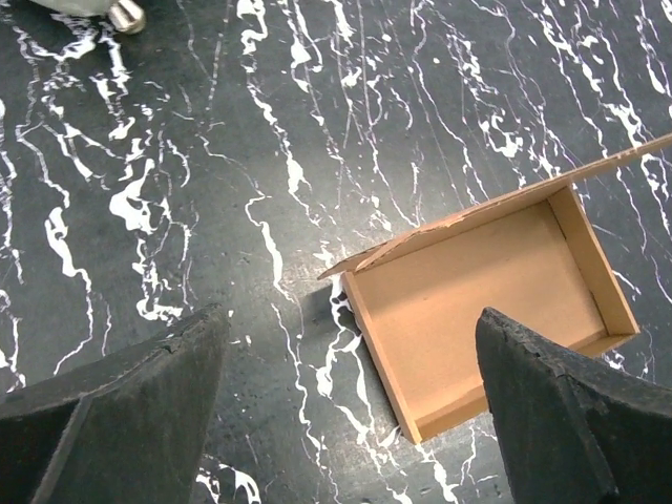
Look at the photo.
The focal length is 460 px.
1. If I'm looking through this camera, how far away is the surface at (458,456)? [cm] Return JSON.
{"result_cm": 33.8}
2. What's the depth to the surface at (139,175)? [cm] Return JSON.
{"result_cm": 35.3}
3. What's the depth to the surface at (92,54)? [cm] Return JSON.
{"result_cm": 36.8}
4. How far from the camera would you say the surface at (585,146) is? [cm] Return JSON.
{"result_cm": 40.5}
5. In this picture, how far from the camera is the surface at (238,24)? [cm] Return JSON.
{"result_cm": 38.9}
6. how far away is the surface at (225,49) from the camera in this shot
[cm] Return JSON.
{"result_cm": 38.2}
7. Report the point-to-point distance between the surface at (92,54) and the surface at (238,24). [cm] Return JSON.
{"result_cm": 11.8}
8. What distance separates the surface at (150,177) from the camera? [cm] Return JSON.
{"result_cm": 35.4}
